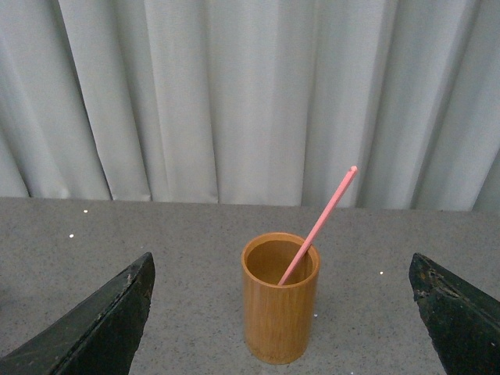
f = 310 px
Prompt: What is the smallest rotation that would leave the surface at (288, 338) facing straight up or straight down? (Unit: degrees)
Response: 89°.

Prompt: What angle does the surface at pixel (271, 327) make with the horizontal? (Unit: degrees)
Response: 90°.

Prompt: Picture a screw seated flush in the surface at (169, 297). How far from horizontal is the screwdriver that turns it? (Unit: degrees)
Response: 90°.

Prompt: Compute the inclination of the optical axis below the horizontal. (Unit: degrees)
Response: 31°.

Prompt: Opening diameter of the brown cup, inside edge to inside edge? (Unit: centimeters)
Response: 6.9 centimeters.

